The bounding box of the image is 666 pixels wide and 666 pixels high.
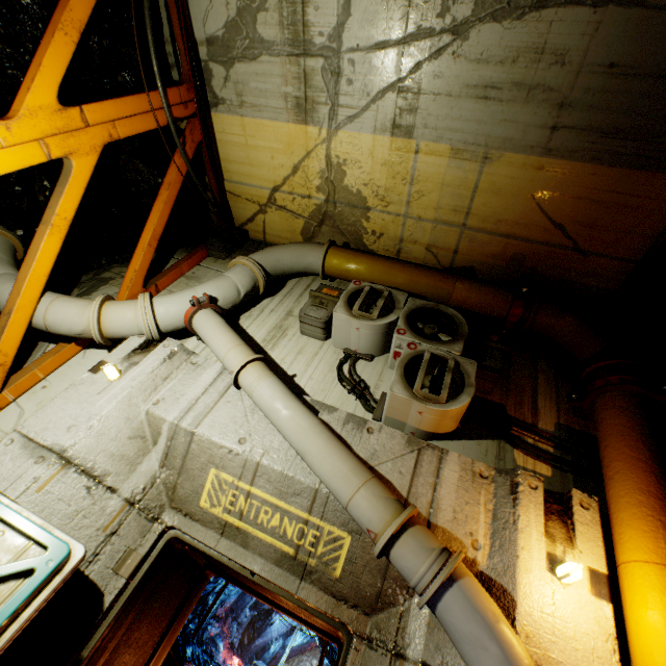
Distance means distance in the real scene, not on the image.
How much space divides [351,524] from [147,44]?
6620 mm

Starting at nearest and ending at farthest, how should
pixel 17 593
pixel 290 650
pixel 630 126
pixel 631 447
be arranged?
pixel 17 593 < pixel 631 447 < pixel 630 126 < pixel 290 650

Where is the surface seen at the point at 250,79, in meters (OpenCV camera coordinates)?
(-1.19, -3.64, 4.78)

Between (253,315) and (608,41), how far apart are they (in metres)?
5.02

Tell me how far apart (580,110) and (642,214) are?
147cm

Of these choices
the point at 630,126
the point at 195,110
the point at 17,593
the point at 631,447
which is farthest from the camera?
the point at 195,110

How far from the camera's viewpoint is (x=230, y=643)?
18875 mm

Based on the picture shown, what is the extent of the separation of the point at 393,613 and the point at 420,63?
220 inches

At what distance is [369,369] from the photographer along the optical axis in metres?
4.37

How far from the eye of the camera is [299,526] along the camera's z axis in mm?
2998

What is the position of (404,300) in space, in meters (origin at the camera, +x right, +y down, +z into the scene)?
(0.95, -0.44, 4.44)

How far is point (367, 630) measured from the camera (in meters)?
2.71

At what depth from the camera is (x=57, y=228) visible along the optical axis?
3.80 m

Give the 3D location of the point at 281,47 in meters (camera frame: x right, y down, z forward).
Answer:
(-0.68, -3.75, 4.37)

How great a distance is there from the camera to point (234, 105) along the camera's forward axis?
5.11 meters

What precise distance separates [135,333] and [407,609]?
4.00 m

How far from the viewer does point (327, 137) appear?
4867 millimetres

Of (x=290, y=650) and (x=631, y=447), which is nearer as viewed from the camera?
(x=631, y=447)

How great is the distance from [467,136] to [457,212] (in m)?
0.97

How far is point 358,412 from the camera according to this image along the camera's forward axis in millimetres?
3900

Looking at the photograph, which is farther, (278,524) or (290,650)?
(290,650)

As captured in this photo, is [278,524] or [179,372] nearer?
[278,524]

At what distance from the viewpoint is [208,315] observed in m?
4.15
